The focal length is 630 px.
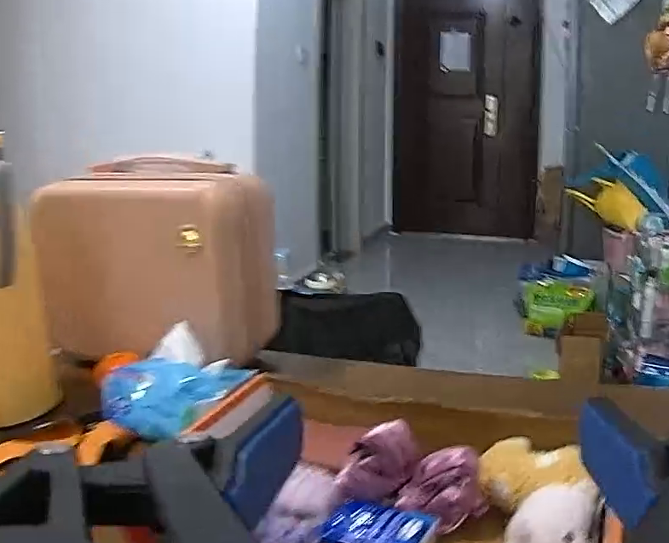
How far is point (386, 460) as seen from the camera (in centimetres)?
47.9

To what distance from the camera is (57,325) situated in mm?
787

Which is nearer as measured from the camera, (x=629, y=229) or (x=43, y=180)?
(x=629, y=229)

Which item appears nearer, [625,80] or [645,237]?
[645,237]

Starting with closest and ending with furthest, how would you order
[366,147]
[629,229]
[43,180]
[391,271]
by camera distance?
[629,229] → [43,180] → [391,271] → [366,147]

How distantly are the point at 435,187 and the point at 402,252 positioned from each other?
754mm

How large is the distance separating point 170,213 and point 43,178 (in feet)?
10.696

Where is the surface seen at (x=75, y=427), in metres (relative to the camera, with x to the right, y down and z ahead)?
(-0.285, 0.166, 0.632)

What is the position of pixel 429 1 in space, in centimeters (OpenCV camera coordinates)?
(70.3, -215.3, 468.3)

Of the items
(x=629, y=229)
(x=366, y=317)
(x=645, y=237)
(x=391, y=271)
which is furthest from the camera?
(x=391, y=271)

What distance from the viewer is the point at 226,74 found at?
295.8cm

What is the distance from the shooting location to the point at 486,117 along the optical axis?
475.1cm

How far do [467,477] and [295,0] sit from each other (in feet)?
10.683

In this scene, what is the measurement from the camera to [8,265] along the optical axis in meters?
0.589

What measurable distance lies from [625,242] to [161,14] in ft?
8.235

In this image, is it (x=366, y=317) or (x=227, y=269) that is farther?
(x=366, y=317)

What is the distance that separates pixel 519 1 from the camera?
4.440m

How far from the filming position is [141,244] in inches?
28.08

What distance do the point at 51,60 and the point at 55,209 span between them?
311.0cm

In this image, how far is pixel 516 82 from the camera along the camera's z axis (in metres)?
4.607

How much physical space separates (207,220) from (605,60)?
2737mm

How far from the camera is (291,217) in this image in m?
3.540

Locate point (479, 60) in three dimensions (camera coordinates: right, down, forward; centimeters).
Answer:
(109.6, -165.2, 466.8)
